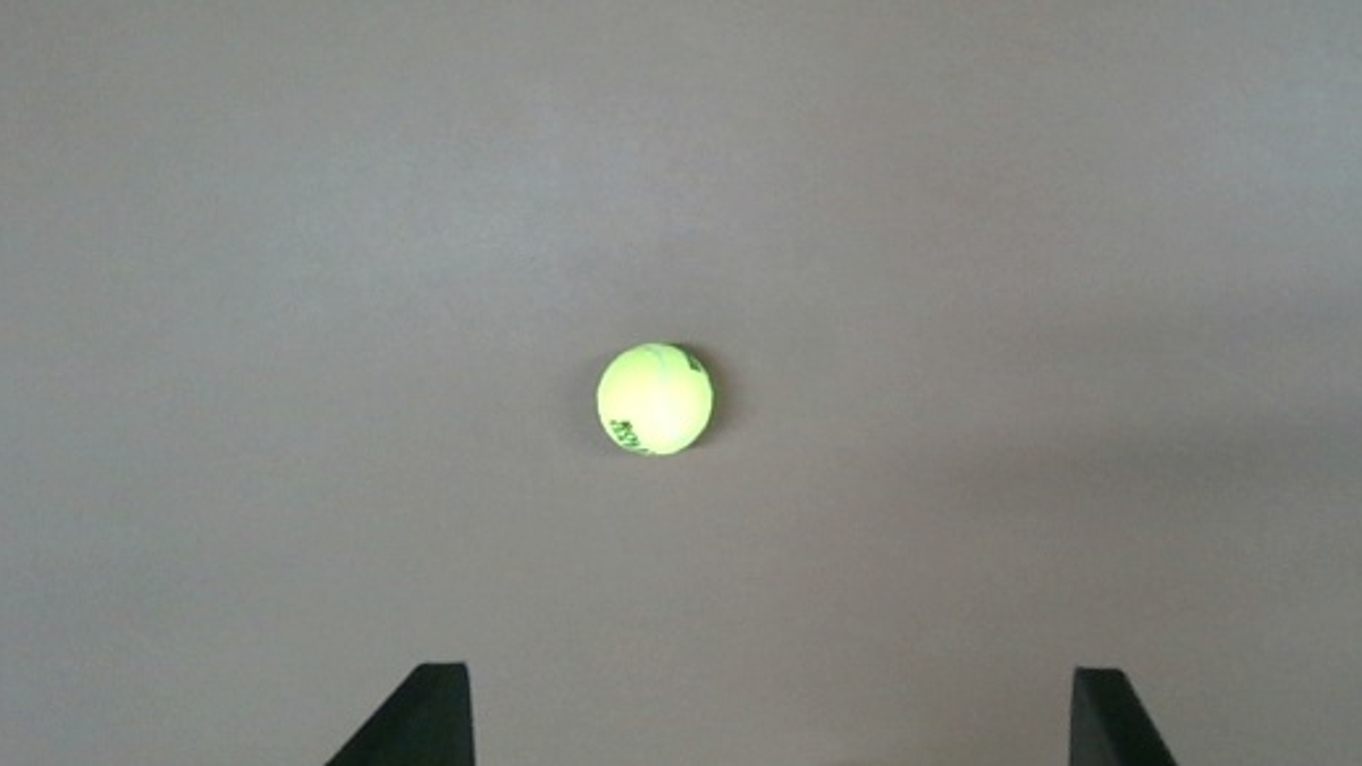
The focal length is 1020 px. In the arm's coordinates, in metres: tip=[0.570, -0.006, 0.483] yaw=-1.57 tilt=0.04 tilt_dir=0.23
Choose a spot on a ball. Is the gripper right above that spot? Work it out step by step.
Ball: pixel (654, 389)
Where the gripper would land: (828, 403)
Offset right in the picture ~ -0.100 m
Offset up in the picture ~ 0.016 m
Picture right, in the arm's axes = (cos(yaw), sin(yaw)) = (cos(-1.57), sin(-1.57)) = (0.001, -1.000)
Picture up, in the arm's axes = (-sin(yaw), cos(yaw)) = (1.000, 0.001)
Move = offset right * picture right + offset up * picture up = -0.100 * (0.001, -1.000) + 0.016 * (1.000, 0.001) = (0.016, 0.100) m
Target = tip + move = (0.570, -0.006) + (0.016, 0.100) = (0.586, 0.094) m
Distance to move = sqrt(0.016**2 + 0.100**2) = 0.101 m
Lined up (within 0.02 m)? 0.101 >= 0.02, so no
